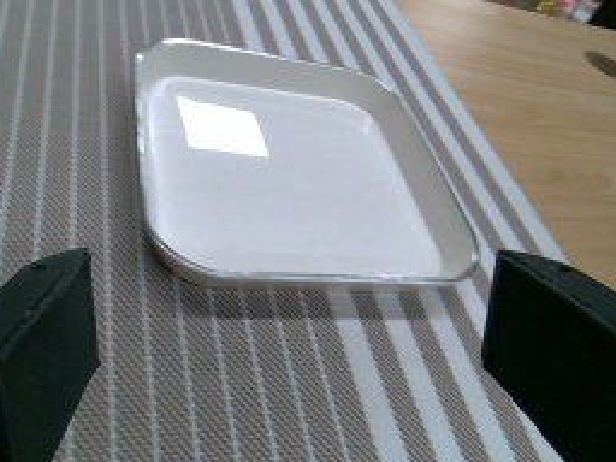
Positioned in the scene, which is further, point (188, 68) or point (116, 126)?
point (188, 68)

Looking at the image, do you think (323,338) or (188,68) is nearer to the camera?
(323,338)

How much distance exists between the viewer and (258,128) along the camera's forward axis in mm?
274

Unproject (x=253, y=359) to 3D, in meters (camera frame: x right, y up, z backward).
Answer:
(-0.020, -0.047, -0.187)

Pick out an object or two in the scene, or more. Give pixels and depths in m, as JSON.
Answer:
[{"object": "tray", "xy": [289, 167], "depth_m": 0.263}]

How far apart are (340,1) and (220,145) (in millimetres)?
222

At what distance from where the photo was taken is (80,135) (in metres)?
0.227

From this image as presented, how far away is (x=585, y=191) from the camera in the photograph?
0.354 m

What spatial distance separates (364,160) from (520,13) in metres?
0.353

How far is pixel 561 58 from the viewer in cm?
49.7

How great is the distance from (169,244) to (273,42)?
18.7 centimetres

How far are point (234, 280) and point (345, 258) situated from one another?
5.9cm

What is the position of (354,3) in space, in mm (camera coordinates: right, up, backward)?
(35, 178, -424)

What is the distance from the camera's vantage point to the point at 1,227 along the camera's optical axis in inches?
7.20

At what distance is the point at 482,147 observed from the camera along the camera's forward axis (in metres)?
0.343

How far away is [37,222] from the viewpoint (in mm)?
190

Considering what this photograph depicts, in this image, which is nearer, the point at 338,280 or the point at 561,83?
the point at 338,280

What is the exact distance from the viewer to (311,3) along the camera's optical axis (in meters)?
0.397
